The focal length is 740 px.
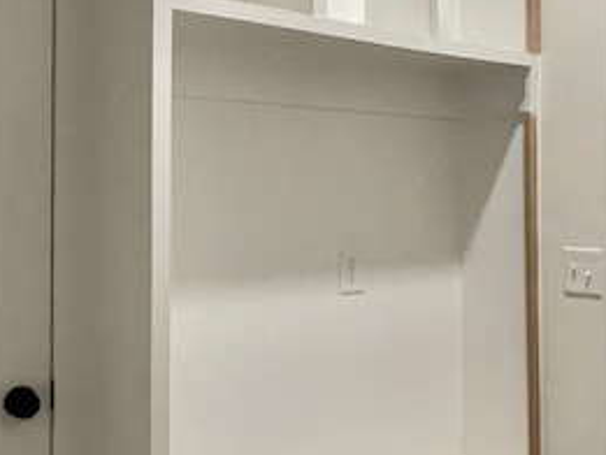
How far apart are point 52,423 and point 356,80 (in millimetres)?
1107

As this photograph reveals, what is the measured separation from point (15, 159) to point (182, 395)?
0.64 metres

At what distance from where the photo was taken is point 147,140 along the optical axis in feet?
4.65

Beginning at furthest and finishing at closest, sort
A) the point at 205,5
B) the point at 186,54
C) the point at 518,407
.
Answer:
the point at 518,407
the point at 186,54
the point at 205,5

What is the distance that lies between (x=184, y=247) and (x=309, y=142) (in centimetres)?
43

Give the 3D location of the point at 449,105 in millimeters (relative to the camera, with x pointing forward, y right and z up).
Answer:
(2160, 444, 368)

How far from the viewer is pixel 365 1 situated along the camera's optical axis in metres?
2.01

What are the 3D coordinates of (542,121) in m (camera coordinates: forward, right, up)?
(1.95, 0.66, 0.29)

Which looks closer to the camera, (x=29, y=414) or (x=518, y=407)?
(x=29, y=414)

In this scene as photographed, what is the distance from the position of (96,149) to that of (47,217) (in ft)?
0.57

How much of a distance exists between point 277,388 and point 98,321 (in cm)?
49

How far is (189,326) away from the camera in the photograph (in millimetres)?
1772

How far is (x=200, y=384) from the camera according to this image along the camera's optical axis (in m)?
1.79

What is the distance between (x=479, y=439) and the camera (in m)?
2.18

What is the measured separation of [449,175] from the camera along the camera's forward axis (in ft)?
7.21

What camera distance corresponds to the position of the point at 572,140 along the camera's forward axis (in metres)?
1.86

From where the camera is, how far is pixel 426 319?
2.16 metres

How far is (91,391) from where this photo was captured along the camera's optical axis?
5.45 ft

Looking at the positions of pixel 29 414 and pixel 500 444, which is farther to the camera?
pixel 500 444

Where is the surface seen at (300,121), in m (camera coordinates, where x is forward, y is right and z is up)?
(1.91, 0.00, 0.28)

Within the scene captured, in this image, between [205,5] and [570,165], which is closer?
[205,5]

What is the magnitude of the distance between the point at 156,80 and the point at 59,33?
370 mm

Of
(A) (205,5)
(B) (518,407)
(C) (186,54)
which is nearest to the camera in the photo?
(A) (205,5)
